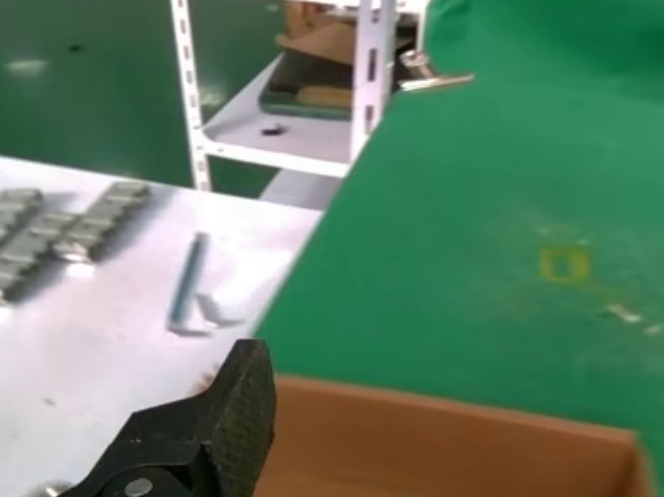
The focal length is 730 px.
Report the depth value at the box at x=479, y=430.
Approx. 27.8 cm.
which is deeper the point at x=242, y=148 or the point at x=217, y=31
The point at x=217, y=31.
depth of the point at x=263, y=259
Approx. 66.2 cm.
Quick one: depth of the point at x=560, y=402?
Approx. 35.7 cm.
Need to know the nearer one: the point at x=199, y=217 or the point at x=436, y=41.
The point at x=199, y=217.
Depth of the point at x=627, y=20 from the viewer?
Approx. 115.2 cm.
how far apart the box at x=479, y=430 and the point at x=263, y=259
Approx. 40.6 cm.
